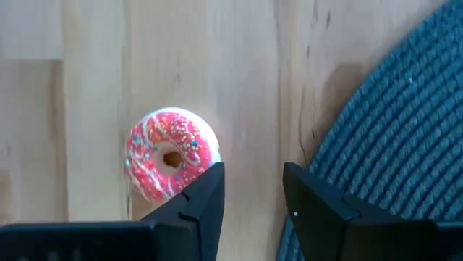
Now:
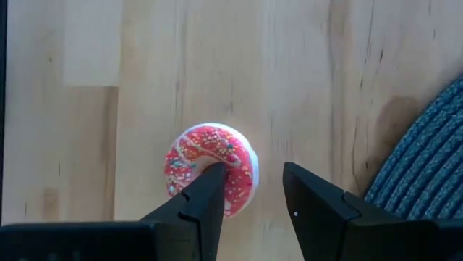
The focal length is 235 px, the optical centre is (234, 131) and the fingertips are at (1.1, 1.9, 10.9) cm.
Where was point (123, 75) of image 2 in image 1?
[68, 47]
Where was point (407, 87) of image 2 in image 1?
[352, 53]
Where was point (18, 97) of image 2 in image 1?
out of view
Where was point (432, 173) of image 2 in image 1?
[374, 140]
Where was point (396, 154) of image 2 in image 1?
[340, 123]
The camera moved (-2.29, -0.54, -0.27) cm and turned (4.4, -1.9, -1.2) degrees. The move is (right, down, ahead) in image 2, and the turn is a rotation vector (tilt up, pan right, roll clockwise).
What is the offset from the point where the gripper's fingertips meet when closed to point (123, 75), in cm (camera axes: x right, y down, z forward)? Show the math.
Same point in image 1: (68, 47)
Lens distortion: small
Corrected for the turn = (68, 47) rotated by (-4.4, 1.9, 1.2) degrees = (85, 65)
Shift in x = 85 - 123 = -38 px
Pixels from centre = 85 - 234 = -149 px
Depth = (focal length * move right - pixels from centre * move ahead) / shift = (235 * (-2.29) - (-149) * (-0.27)) / (-38) = (-538.15 - 40.23) / (-38) = -578.38 / (-38) = 15.2 cm
Right of the camera = (x - centre x) * depth / focal length = (123 - 234) * 15.2 / 235 = -7.2 cm
Down from the camera = (y - centre y) * depth / focal length = (75 - 131) * 15.2 / 235 = -3.6 cm
Offset = (right, down, depth) - fingertips = (-7.2, -3.6, 15.2) - (1.1, 1.9, 10.9) = (-8.3, -5.5, 4.3) cm
Between the fingers? no
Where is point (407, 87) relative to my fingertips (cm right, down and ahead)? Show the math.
Same point in image 1: (352, 53)
Lens distortion: small
Corrected for the turn = (352, 53) rotated by (-4.4, 1.9, 1.2) degrees = (361, 74)
Shift in x = 361 - 407 = -46 px
Pixels from centre = 361 - 234 = 127 px
Depth = (focal length * move right - pixels from centre * move ahead) / shift = (235 * (-2.29) - 127 * (-0.27)) / (-46) = (-538.15 - (-34.29)) / (-46) = -503.86 / (-46) = 11.0 cm
Right of the camera = (x - centre x) * depth / focal length = (407 - 234) * 11.0 / 235 = 8.1 cm
Down from the camera = (y - centre y) * depth / focal length = (87 - 131) * 11.0 / 235 = -2.1 cm
Offset = (right, down, depth) - fingertips = (8.1, -2.1, 11.0) - (1.1, 1.9, 10.9) = (7.0, -4.0, 0.1) cm
Between the fingers? no
